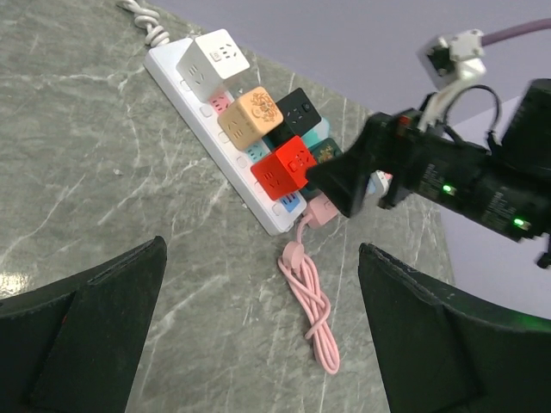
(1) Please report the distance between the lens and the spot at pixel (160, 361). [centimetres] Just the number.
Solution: 36.3
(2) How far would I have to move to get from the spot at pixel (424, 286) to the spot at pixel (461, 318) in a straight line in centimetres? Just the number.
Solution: 2.4
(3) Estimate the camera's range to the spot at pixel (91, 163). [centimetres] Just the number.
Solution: 37.6
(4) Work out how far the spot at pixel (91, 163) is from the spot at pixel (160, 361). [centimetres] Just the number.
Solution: 23.2
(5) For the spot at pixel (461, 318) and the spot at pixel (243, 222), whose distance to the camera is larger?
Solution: spot at pixel (243, 222)
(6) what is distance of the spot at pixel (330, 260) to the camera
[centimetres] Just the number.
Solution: 56.8
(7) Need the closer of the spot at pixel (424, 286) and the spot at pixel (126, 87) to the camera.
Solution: spot at pixel (424, 286)
